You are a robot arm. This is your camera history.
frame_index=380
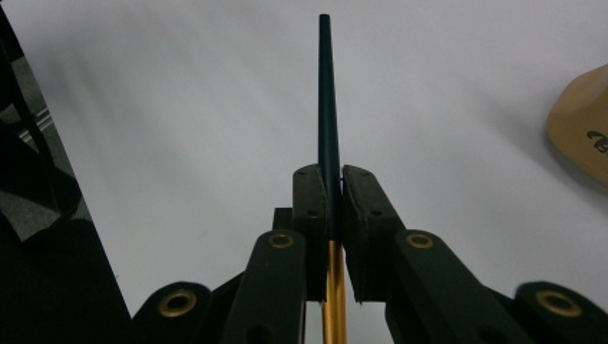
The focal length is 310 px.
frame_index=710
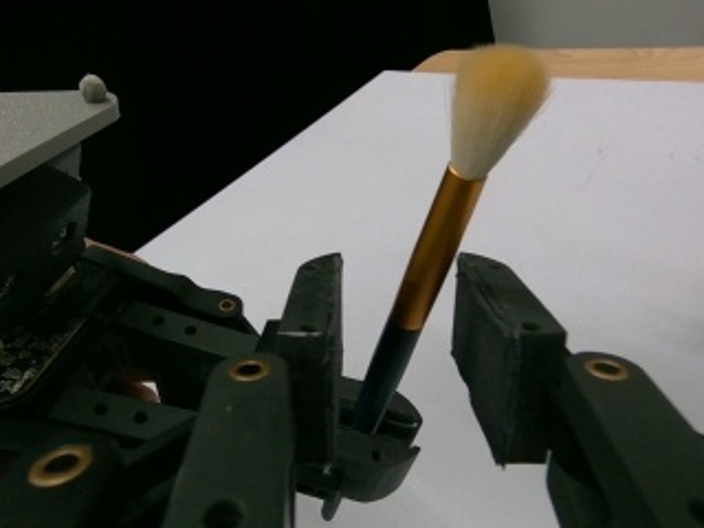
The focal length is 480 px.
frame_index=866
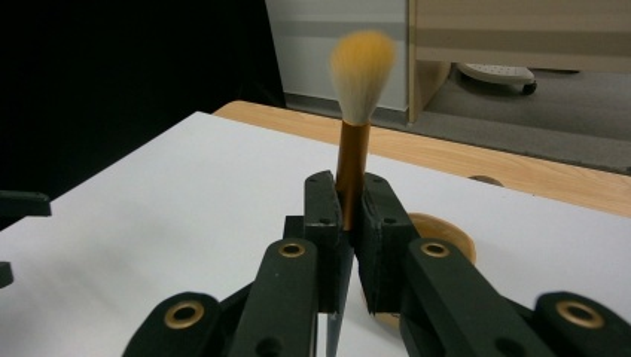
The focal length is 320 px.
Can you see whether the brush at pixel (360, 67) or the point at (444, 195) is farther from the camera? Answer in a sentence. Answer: The point at (444, 195) lies farther out.
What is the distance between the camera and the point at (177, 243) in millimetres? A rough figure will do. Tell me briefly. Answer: 388mm.
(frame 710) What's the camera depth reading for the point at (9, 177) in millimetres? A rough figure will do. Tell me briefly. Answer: About 96mm from the camera.
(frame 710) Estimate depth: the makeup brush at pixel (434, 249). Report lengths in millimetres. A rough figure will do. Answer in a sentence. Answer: That's 88mm.
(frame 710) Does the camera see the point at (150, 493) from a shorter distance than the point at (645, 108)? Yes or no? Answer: Yes.
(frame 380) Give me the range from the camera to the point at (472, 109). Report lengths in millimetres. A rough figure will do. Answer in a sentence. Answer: It's roughly 214mm from the lens.
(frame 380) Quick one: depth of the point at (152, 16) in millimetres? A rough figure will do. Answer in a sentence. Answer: I'd say 314mm.
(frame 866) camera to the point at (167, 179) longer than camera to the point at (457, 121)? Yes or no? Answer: No.
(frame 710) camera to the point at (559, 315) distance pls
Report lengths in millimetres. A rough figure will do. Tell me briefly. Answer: Looks like 254mm.
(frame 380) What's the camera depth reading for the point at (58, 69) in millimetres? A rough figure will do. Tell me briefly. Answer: Looks like 315mm.
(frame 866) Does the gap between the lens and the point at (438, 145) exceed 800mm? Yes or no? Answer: No.
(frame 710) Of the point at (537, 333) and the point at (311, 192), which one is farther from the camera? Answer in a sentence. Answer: It's the point at (311, 192).
